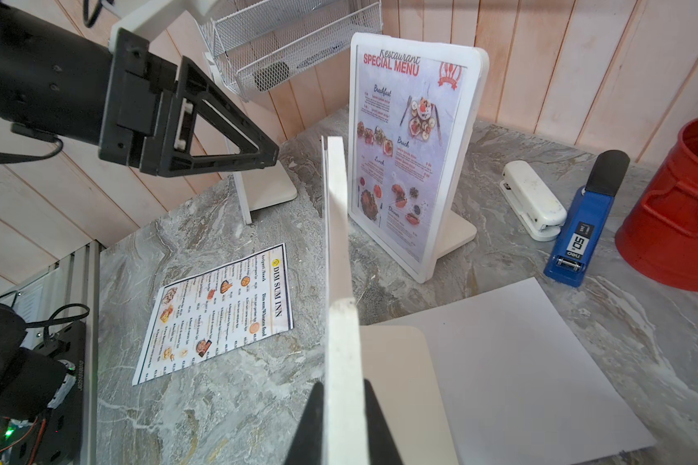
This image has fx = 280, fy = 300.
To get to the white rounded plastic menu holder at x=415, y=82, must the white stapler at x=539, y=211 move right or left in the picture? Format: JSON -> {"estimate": "left"}
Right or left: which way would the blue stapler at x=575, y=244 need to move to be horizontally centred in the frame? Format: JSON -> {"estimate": "left"}
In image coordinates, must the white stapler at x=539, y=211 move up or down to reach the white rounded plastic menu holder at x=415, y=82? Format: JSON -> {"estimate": "up"}
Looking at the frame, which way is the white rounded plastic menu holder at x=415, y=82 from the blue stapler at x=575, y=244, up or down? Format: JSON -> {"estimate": "up"}
